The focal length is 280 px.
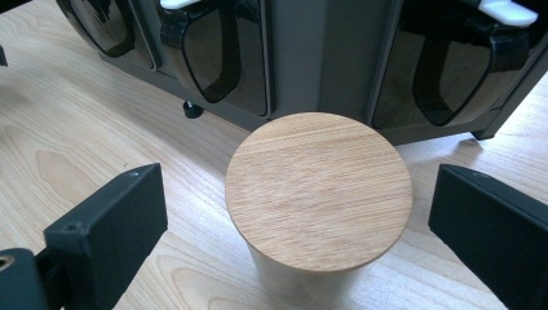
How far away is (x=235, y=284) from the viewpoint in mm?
160

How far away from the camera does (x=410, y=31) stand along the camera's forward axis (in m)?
0.120

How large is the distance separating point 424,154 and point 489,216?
14.7cm

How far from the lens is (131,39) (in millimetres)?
210

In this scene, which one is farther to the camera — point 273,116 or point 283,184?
point 273,116

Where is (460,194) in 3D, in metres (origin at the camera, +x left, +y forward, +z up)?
(-0.053, 0.079, -0.011)

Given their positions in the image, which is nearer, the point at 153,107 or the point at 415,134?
the point at 415,134

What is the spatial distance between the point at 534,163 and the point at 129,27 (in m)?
0.301

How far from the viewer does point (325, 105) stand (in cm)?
14.8

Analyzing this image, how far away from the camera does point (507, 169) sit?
7.53 inches

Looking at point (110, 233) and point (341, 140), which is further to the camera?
point (341, 140)

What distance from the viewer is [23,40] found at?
1.162 ft

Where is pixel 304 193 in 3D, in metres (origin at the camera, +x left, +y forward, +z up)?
(-0.011, 0.096, -0.013)

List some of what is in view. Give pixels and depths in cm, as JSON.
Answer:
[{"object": "wooden-lidded jar", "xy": [318, 187], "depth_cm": 9.7}]

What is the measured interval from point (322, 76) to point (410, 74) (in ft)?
0.146

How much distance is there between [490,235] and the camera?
0.071 meters

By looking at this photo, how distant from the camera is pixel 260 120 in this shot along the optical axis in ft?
0.615

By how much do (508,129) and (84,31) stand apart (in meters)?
0.319
